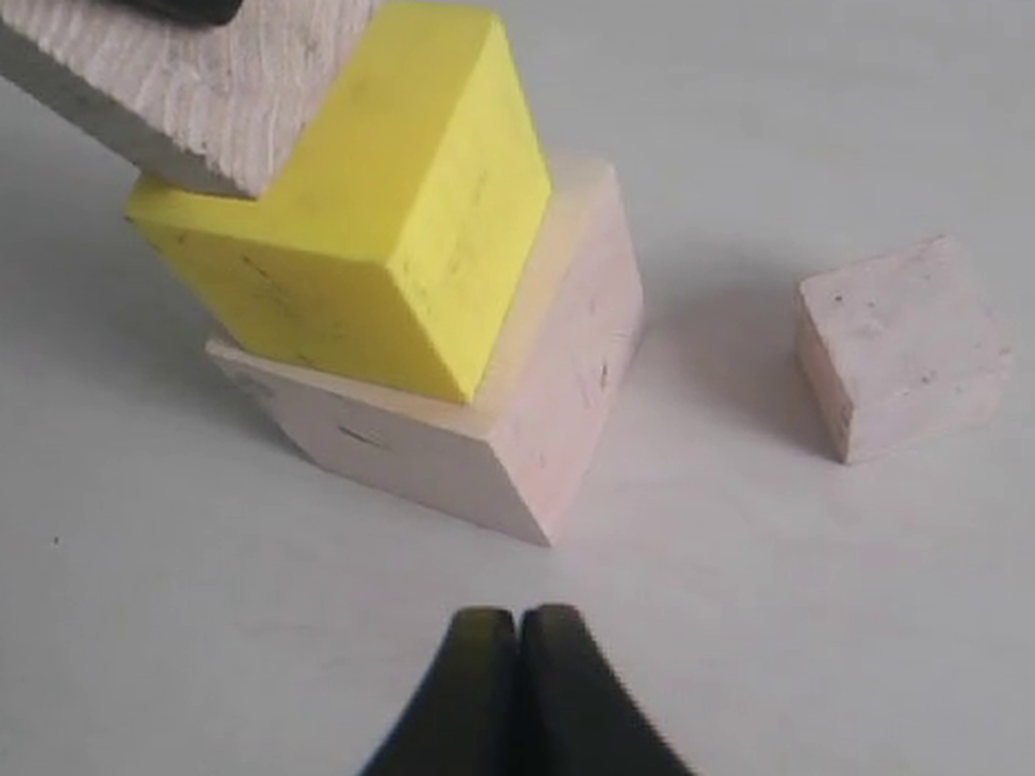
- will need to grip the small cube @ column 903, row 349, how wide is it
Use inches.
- 1.9 in
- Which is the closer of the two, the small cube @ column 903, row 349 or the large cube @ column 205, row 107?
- the large cube
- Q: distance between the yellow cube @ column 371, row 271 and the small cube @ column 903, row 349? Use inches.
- 5.6 in
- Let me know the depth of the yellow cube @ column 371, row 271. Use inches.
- 7.8 in
